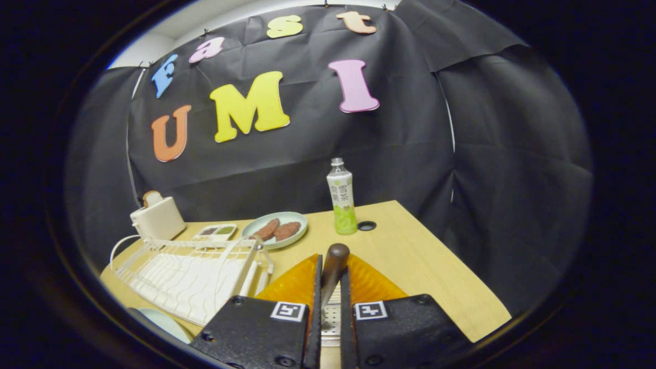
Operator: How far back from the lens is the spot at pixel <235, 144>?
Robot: ~665 millimeters.
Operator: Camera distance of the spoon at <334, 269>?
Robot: ~104 millimeters.
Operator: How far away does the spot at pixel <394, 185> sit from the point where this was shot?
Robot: ~741 millimeters.
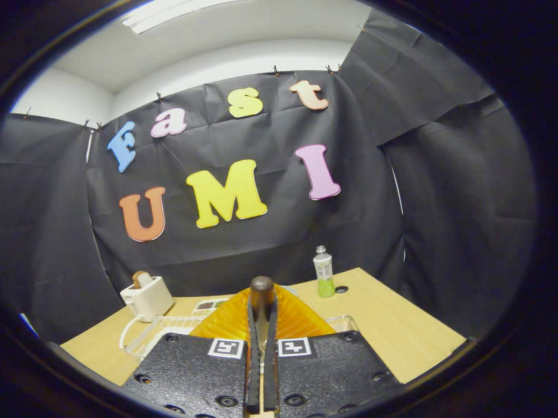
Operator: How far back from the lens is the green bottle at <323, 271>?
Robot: ~576 millimeters.
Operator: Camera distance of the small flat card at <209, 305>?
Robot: ~634 millimeters.
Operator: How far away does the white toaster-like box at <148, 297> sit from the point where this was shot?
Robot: ~480 millimeters.
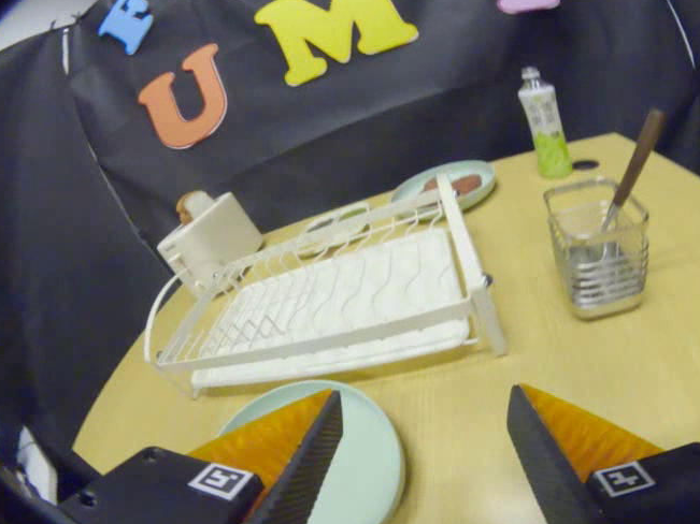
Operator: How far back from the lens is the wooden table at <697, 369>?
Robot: ~136 millimeters.
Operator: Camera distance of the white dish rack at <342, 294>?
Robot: ~445 millimeters.
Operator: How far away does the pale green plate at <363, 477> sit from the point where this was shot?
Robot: ~206 millimeters.
